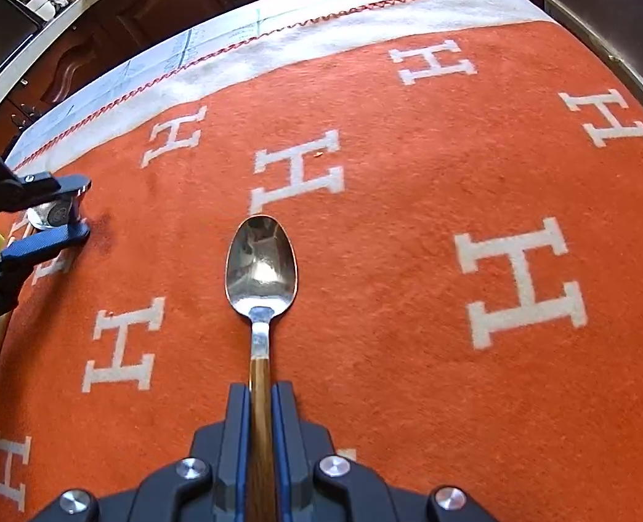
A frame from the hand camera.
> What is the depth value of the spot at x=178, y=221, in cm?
~18.7 cm
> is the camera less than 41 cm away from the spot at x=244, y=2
nope
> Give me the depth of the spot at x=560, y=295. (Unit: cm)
~11.7 cm
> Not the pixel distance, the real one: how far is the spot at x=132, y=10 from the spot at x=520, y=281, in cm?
~99.5 cm
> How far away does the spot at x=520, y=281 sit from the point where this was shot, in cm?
~12.4 cm
